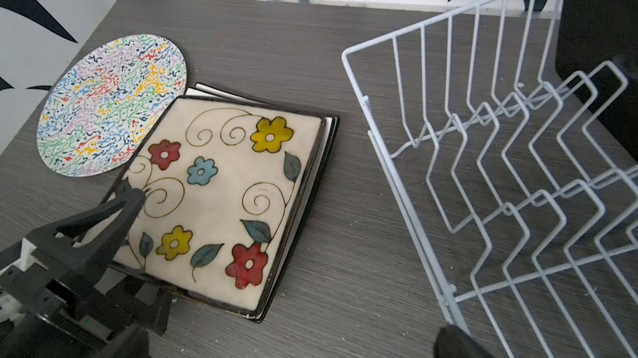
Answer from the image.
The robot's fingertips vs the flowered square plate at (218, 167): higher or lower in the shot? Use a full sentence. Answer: The robot's fingertips are lower in the shot.
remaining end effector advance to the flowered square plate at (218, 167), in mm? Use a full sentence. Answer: Measured along the approach axis, the fingertips are short of the flowered square plate at (218, 167) by 250 mm.
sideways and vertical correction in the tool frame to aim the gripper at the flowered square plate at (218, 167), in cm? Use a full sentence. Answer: To line the gripper up with the flowered square plate at (218, 167) in its own frame, it should move 8.2 cm left and 6.8 cm down.
